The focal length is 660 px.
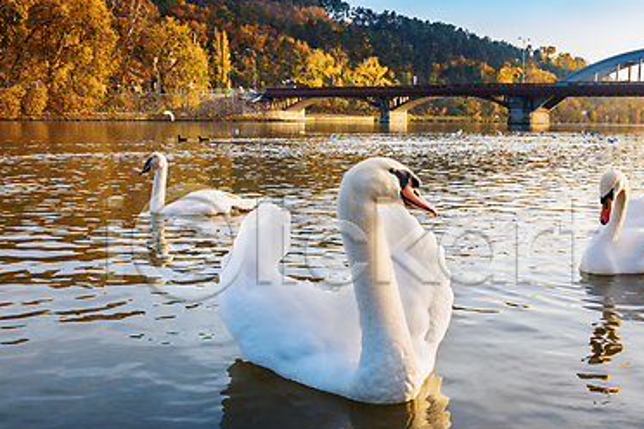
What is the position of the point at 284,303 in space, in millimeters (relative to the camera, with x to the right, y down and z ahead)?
(-242, 588, 4361)

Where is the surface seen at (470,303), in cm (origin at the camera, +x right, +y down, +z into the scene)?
(142, 86, 630)

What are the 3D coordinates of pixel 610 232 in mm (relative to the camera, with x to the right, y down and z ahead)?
(3277, 207, 7409)

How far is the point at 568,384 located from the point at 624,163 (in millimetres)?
23536

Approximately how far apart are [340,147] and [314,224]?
22775mm

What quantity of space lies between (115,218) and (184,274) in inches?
164

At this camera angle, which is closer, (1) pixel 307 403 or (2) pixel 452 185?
(1) pixel 307 403

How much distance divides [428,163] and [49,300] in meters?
19.2

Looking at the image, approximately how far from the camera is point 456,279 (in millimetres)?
7205

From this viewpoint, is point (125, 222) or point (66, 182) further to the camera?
point (66, 182)

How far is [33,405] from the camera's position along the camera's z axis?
4.07m

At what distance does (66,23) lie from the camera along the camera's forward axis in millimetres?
72376

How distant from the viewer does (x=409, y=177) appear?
12.4 feet

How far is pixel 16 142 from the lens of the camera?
100 feet

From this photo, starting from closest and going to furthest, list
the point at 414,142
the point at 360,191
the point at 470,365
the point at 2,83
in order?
the point at 360,191
the point at 470,365
the point at 414,142
the point at 2,83

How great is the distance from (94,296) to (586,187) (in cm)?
1359

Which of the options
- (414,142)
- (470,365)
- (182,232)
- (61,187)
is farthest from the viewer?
(414,142)

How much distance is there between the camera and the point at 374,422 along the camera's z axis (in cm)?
381

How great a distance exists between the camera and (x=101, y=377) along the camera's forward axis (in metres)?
4.49

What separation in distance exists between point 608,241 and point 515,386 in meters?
3.75

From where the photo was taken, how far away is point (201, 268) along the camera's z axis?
7741 millimetres

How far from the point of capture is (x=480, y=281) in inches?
281
